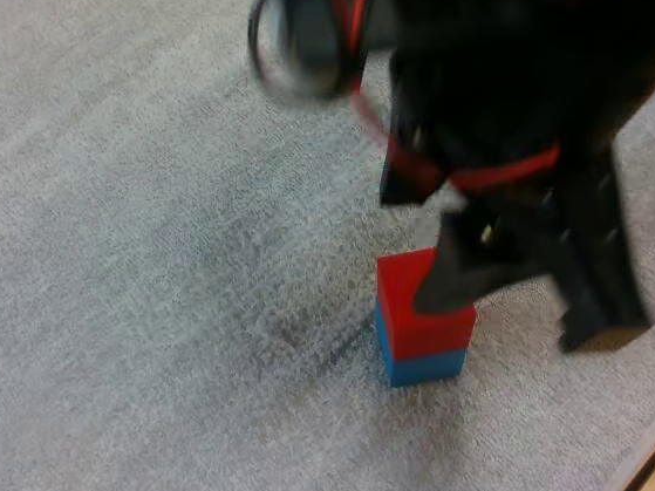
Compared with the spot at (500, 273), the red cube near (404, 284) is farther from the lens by eight centimetres.
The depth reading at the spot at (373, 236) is forty-five centimetres.
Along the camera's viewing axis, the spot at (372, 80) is fifty-two centimetres out.
